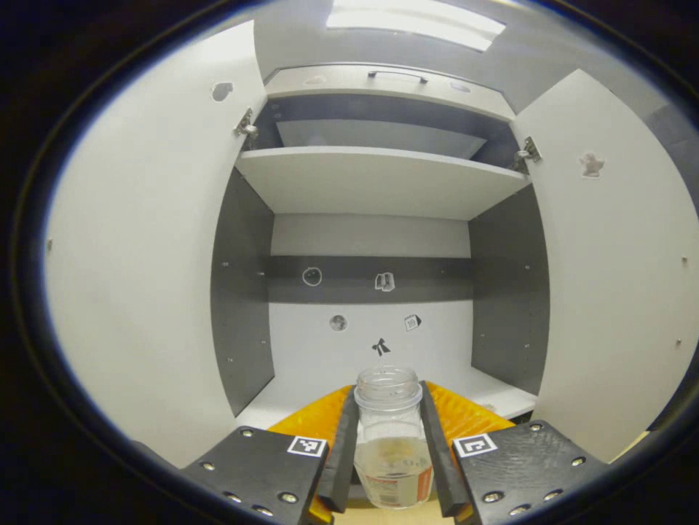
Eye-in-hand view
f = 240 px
Depth of point x=426, y=117 from the viewer? In mm, please. Roughly is fine. Reply in plain English.
Answer: Looking through the camera, point x=426, y=117 is about 363 mm away.
Tell me the distance from the camera to point x=432, y=401. In mm, please. Roughly is fine. Reply in plain English.
Answer: From the look of it, point x=432, y=401 is 101 mm from the camera.
What's the depth to point x=536, y=201? In mm, please. Roughly is fine. Reply in plain English.
Answer: The distance between the camera and point x=536, y=201 comes out to 293 mm.
If I drew a straight line from point x=517, y=387 to point x=432, y=401, how long would it be? In mm, please. Roughly is fine. Reply in plain English.
Answer: Measured point to point, point x=517, y=387 and point x=432, y=401 are 401 mm apart.
Between point x=426, y=117 and point x=346, y=314, what's the distance? In mm, please. Roughly is fine. Reply in plain English.
Answer: Point x=426, y=117 and point x=346, y=314 sit about 520 mm from each other.
Determine whether point x=346, y=314 is positioned farther from the camera than point x=393, y=116. Reply YES or NO.
Answer: YES
